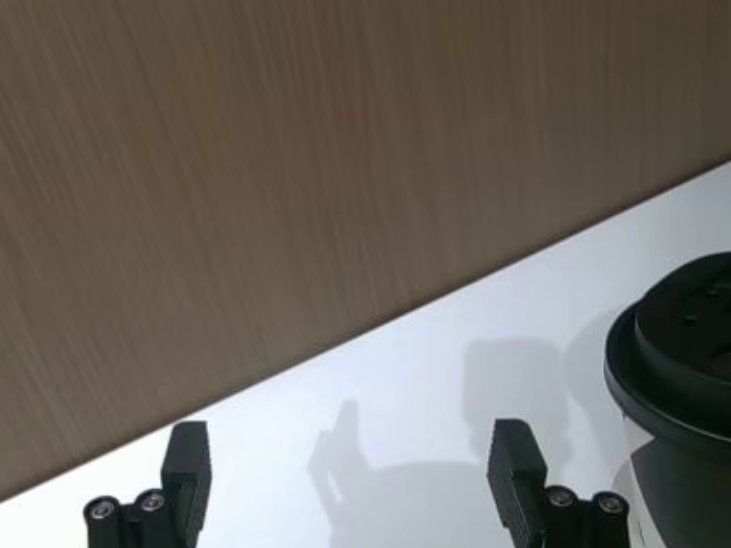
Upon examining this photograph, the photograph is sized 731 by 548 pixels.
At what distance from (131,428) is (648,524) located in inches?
10.75

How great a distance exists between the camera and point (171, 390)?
0.390 m

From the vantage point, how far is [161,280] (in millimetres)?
364

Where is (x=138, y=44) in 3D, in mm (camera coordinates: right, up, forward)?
(-107, 108, 320)

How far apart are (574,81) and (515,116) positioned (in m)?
0.052

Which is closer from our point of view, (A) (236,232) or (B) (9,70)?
(B) (9,70)

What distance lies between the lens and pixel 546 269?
47.4 centimetres

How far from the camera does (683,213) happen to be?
1.672 ft

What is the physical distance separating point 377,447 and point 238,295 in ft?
0.387

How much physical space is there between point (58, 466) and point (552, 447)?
10.42 inches

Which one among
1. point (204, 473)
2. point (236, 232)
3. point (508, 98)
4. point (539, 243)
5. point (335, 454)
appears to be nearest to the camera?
point (204, 473)

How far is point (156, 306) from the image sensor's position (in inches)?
14.47

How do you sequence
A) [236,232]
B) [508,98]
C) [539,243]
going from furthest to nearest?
[539,243], [508,98], [236,232]

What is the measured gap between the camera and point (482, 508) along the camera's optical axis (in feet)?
0.992

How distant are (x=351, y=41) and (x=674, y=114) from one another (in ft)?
0.921

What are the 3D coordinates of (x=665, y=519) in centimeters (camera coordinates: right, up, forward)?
(9.9, -8.1, 22.9)

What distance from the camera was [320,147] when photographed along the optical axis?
38.7cm

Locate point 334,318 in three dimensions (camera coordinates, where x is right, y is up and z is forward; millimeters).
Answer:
(-20, -28, 431)

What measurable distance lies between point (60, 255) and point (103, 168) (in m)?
0.049

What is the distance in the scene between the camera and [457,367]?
39.5 centimetres

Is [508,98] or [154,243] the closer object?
[154,243]

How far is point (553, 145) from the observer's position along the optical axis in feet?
1.562

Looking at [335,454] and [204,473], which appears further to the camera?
[335,454]
